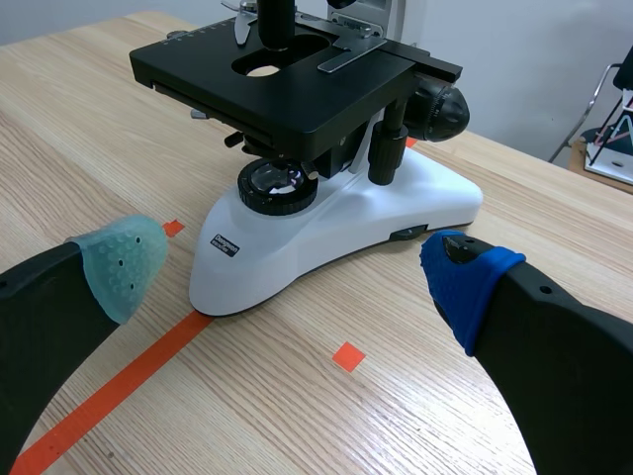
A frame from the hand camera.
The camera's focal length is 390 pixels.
Between the surface at (372, 413) and the surface at (364, 305), the one lying at greater depth is the surface at (364, 305).
The depth at the surface at (210, 207) is 41 centimeters.
The depth gap between the surface at (434, 173) and the farther surface at (110, 163) is 7 centimeters.
From the viewpoint, the surface at (214, 134) is farther than the surface at (260, 317) by approximately 18 centimeters.
